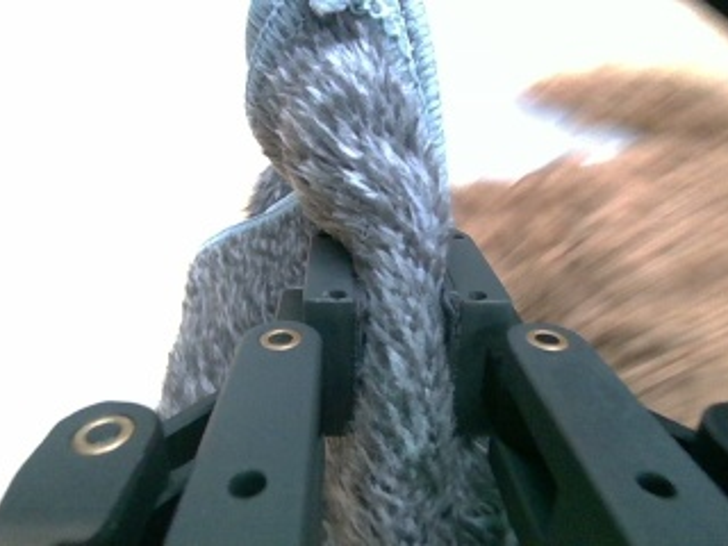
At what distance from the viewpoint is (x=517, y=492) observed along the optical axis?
0.225 feet

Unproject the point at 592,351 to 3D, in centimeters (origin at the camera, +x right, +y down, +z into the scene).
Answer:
(3.4, 1.2, 7.5)

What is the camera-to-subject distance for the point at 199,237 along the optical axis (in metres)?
0.217

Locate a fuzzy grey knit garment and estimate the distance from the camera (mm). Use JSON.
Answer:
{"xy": [374, 205], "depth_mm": 92}

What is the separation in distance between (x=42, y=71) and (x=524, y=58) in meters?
0.306

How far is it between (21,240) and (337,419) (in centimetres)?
18.0

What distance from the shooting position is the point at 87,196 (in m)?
0.216

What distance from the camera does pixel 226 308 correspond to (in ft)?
0.417

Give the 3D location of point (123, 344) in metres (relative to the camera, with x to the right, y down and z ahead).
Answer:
(-0.091, 0.027, 0.184)

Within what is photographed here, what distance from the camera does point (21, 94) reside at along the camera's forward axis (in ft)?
0.789

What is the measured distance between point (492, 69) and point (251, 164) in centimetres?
19.2

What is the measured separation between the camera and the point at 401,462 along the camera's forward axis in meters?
0.082

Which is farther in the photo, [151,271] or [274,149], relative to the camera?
[151,271]

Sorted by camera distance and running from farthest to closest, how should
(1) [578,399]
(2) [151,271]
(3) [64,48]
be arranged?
(3) [64,48], (2) [151,271], (1) [578,399]

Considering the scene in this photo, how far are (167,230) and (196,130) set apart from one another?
0.065 metres

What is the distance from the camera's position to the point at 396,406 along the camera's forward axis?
8.3cm

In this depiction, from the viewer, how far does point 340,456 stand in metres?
0.088
